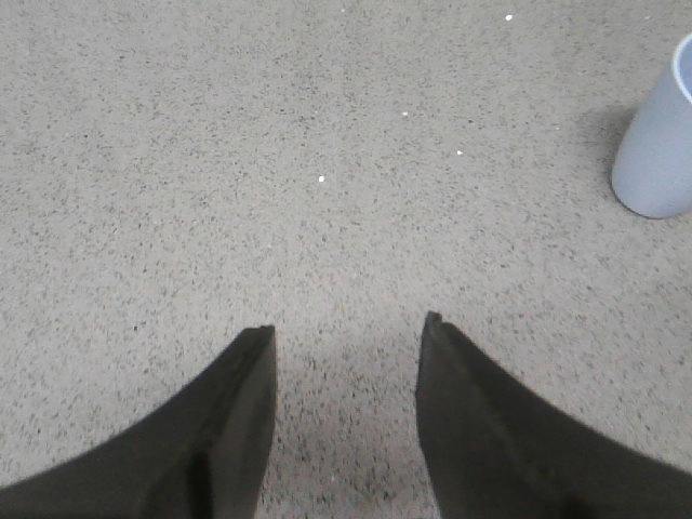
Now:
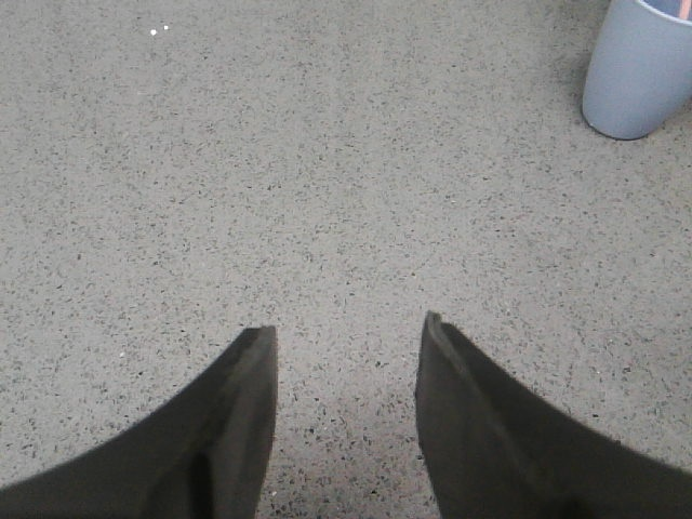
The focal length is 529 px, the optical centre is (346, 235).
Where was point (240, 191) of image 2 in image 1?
[238, 281]
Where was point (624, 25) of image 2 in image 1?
[667, 118]
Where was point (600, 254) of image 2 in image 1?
[624, 363]
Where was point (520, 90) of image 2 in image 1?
[543, 153]
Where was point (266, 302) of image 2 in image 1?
hidden
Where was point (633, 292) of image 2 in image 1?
[657, 411]
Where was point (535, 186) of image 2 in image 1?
[557, 277]
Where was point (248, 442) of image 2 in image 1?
on the gripper
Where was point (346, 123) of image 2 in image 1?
[352, 195]
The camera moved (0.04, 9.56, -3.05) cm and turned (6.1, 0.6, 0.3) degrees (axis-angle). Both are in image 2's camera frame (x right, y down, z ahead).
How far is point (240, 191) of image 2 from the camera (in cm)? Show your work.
Match in image 1: (238, 281)
Lens distortion: small
With the camera's turn undone = (238, 281) rotated by (-6.1, -0.6, -0.3) degrees = (231, 339)
Shift in y = 339 - 191 = 148 px
Pixels from centre = 339 - 235 = 104 px
Depth = (focal length * move down - pixels from centre * move ahead) / shift = (529 * 9.56 - 104 * (-3.05)) / 148 = (5057.24 - (-317.2)) / 148 = 5374.44 / 148 = 36.3 cm
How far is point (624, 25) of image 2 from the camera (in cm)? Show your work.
Match in image 1: (667, 118)
Lens distortion: small
With the camera's turn undone = (667, 118) rotated by (-6.1, -0.6, -0.3) degrees = (653, 175)
Shift in y = 175 - 25 = 150 px
Pixels from centre = 175 - 235 = -60 px
Depth = (focal length * move down - pixels from centre * move ahead) / shift = (529 * 9.56 - (-60) * (-3.05)) / 150 = (5057.24 - 183) / 150 = 4874.24 / 150 = 32.5 cm
